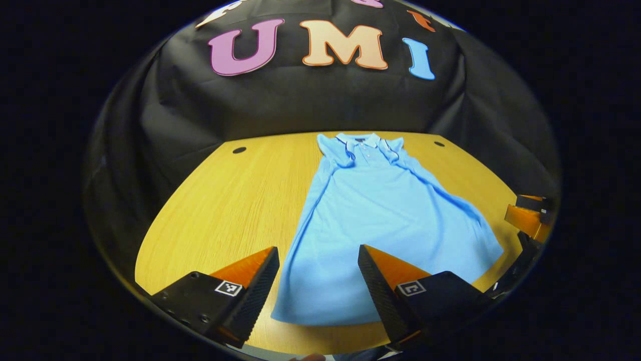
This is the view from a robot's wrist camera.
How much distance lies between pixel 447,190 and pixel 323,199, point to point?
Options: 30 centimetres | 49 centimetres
30 centimetres
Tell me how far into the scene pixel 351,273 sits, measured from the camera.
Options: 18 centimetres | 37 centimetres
18 centimetres
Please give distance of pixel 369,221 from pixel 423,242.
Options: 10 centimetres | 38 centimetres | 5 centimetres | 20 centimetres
10 centimetres
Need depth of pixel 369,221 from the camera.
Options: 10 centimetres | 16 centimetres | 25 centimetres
25 centimetres
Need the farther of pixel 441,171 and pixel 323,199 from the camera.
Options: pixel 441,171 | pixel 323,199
pixel 441,171
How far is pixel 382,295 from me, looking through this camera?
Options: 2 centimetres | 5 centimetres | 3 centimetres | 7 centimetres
7 centimetres
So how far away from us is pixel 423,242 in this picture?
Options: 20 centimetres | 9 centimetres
20 centimetres
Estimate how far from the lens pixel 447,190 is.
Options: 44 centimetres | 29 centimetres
29 centimetres
